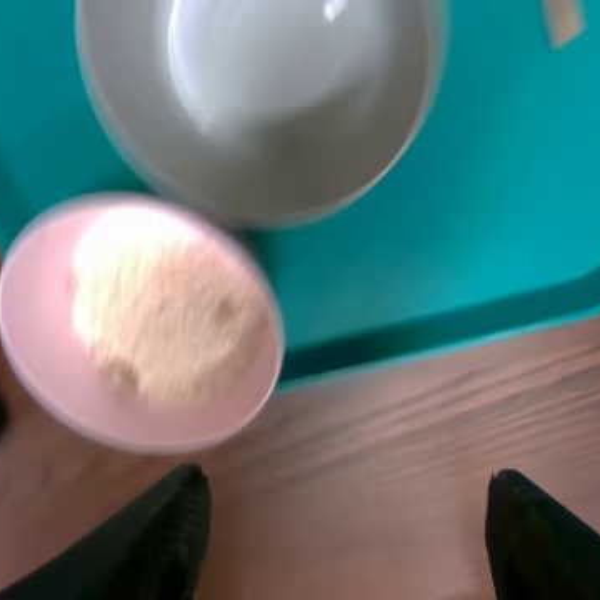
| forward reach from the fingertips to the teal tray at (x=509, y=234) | 174 millimetres |
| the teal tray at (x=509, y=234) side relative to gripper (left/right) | Right |
